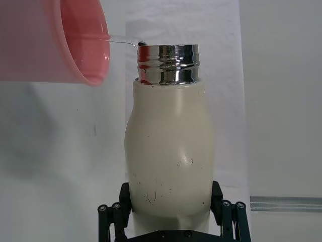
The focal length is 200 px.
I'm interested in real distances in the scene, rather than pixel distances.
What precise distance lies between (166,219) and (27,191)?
0.129 meters

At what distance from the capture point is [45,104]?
0.666 ft

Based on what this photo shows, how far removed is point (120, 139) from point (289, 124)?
64.0cm

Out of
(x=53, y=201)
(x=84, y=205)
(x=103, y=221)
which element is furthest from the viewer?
(x=84, y=205)

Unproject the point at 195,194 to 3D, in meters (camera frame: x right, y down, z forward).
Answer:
(0.023, 0.049, 0.138)

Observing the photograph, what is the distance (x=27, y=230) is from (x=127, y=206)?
0.102 metres

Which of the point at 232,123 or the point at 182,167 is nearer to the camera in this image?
the point at 182,167

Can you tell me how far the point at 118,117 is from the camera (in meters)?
0.427

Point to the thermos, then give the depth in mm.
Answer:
[168, 161], 126 mm

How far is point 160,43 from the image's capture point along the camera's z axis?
21.95 inches

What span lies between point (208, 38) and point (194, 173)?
0.507 metres

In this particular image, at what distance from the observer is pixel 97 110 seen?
12.85 inches

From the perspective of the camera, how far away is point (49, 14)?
93 mm

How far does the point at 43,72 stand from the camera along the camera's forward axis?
11.7cm

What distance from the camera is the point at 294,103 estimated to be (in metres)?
0.736

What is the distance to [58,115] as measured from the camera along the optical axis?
225 mm

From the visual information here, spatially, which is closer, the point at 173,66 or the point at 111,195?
the point at 173,66

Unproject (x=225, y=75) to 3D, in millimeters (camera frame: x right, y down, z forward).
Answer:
(168, -130, 533)
